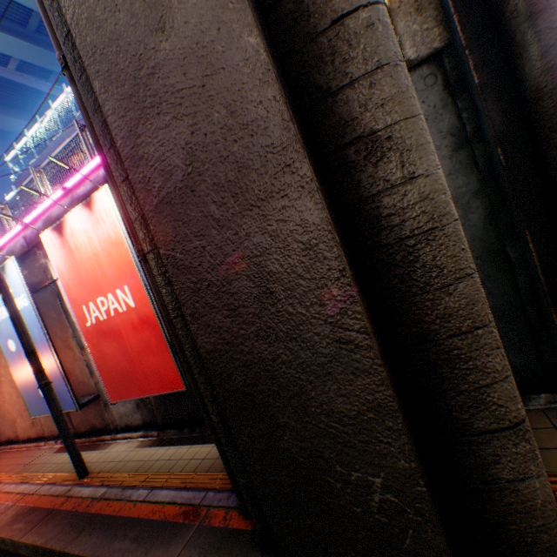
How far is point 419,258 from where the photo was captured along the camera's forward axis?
2.05 metres

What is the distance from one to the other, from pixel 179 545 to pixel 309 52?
5751 millimetres

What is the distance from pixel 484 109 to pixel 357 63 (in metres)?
2.31

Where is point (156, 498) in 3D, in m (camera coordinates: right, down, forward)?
(-2.13, 3.83, 4.86)

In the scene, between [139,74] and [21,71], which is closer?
[139,74]

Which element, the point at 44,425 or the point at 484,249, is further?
the point at 44,425

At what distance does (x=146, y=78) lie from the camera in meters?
2.20

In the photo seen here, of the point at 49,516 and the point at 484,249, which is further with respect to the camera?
the point at 49,516

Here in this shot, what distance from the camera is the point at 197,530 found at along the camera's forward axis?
388 cm

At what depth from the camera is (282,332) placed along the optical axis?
217cm

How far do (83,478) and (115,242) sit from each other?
5567mm

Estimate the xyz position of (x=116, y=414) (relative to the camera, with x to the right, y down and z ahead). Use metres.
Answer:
(-4.65, 3.90, 7.98)

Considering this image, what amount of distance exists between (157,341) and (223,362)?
3859 mm

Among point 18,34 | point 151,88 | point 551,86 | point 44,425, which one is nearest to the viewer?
point 151,88

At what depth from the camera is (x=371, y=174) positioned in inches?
81.0

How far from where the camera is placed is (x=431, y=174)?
1986 mm

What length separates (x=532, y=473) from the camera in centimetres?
210

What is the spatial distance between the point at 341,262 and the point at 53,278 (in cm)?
898

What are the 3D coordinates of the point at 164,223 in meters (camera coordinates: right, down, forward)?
(-0.99, -0.48, 2.42)

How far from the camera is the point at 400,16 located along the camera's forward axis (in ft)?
11.9

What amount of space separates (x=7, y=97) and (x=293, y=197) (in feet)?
157

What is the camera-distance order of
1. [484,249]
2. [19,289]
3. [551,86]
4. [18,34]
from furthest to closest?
1. [18,34]
2. [19,289]
3. [484,249]
4. [551,86]

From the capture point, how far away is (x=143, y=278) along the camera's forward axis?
18.3 feet
